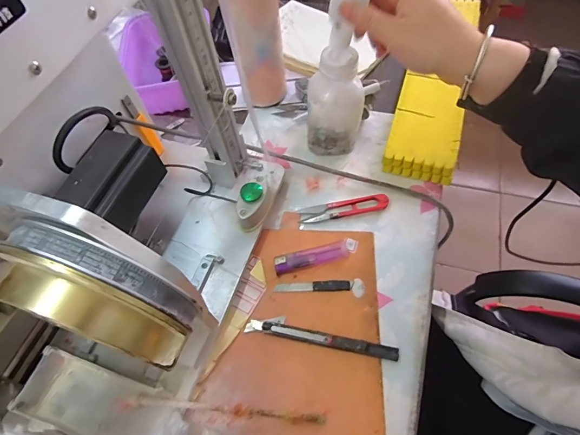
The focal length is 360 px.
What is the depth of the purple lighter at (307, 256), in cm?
38.3
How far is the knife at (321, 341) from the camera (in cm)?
34.1
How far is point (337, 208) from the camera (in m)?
0.411
